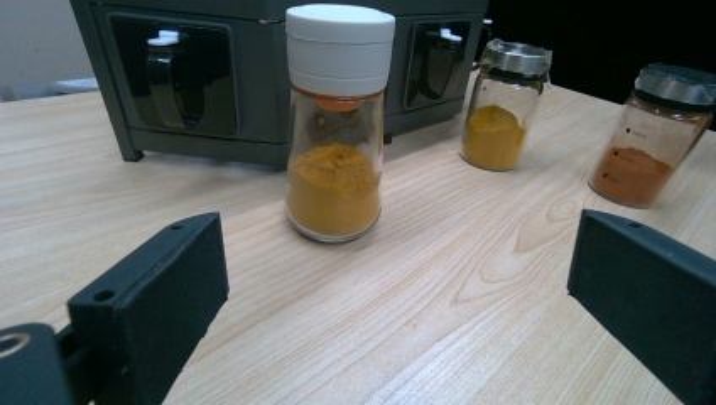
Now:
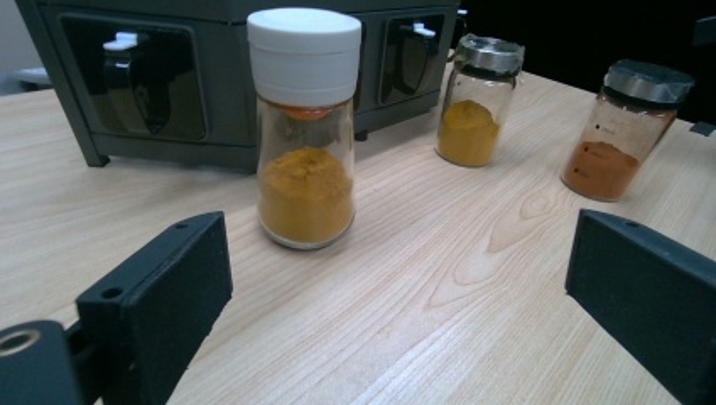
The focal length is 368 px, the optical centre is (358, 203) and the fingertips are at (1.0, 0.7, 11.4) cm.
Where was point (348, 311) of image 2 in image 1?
[374, 302]
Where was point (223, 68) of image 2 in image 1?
[258, 66]
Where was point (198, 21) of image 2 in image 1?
[235, 19]
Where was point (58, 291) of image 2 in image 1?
[93, 272]
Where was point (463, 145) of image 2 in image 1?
[488, 149]
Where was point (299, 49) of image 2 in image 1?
[335, 38]
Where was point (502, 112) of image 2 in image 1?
[528, 117]
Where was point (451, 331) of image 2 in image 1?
[479, 326]
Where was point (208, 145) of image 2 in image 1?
[239, 142]
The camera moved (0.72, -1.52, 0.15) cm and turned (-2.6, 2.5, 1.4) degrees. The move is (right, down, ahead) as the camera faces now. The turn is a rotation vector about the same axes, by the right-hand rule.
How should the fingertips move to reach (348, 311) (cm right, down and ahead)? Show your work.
Match in image 1: (374, 302)
Lens distortion: small
Without the rotation = (374, 302) rotated by (2.6, -2.5, -1.4) degrees = (360, 284)
Parallax in y = 284 - 311 = -27 px
Pixels from centre = 284 - 203 = 81 px
Depth = (focal length * move down - pixels from centre * move ahead) / parallax = (368 * (-1.52) - 81 * 0.15) / (-27) = (-559.36 - 12.15) / (-27) = -571.51 / (-27) = 21.2 cm
Right of the camera = (x - centre x) * depth / focal length = (348 - 358) * 21.2 / 368 = -0.6 cm
Down from the camera = (y - centre y) * depth / focal length = (311 - 203) * 21.2 / 368 = 6.2 cm
Offset = (right, down, depth) - fingertips = (-0.6, 6.2, 21.2) - (1.0, 0.7, 11.4) = (-1.6, 5.5, 9.8) cm
If I closed now, would that point be between the fingertips? no
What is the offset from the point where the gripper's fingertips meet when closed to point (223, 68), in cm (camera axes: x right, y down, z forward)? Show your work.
Match in image 1: (258, 66)
Lens distortion: small
Without the rotation = (258, 66) rotated by (2.6, -2.5, -1.4) degrees = (235, 47)
Parallax in y = 47 - 68 = -21 px
Pixels from centre = 47 - 203 = -156 px
Depth = (focal length * move down - pixels from centre * move ahead) / parallax = (368 * (-1.52) - (-156) * 0.15) / (-21) = (-559.36 - (-23.4)) / (-21) = -535.96 / (-21) = 25.5 cm
Right of the camera = (x - centre x) * depth / focal length = (223 - 358) * 25.5 / 368 = -9.4 cm
Down from the camera = (y - centre y) * depth / focal length = (68 - 203) * 25.5 / 368 = -9.4 cm
Offset = (right, down, depth) - fingertips = (-9.4, -9.4, 25.5) - (1.0, 0.7, 11.4) = (-10.4, -10.1, 14.1) cm
If I closed now, would that point be between the fingertips? no
